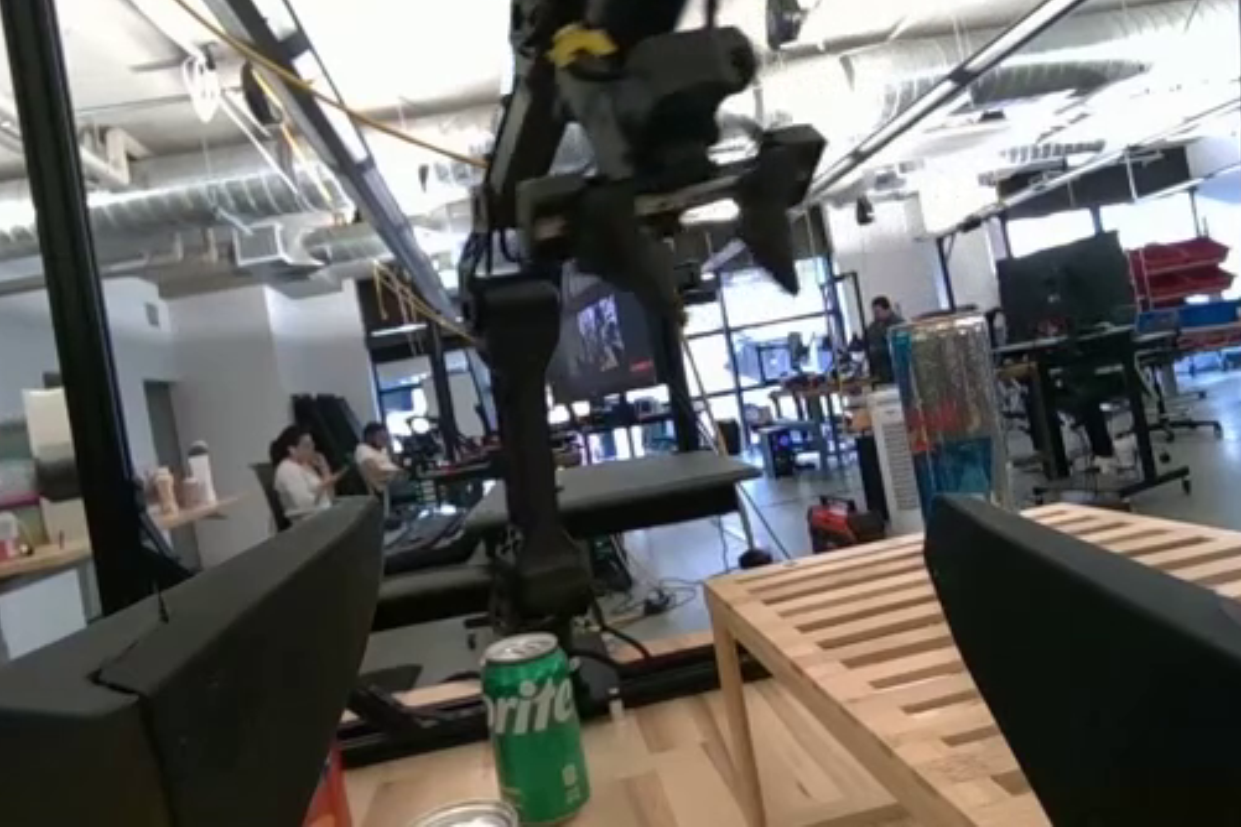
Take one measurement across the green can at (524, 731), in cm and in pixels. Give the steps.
True span ≈ 6.3 cm
Endpoints: (490, 737), (578, 722)
Span in pixels = √((578 − 490)² + (737 − 722)²) = 89 px
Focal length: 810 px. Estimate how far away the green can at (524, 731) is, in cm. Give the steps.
Depth = focal length × true span ÷ span in pixels = 810 × 6.3 ÷ 89 = 57.3 cm
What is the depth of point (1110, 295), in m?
4.085
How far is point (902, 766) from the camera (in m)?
0.248
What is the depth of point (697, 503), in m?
1.218
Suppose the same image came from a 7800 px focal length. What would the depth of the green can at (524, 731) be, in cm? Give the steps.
Depth = focal length × true span ÷ span in pixels = 7800 × 6.3 ÷ 89 = 552.1 cm
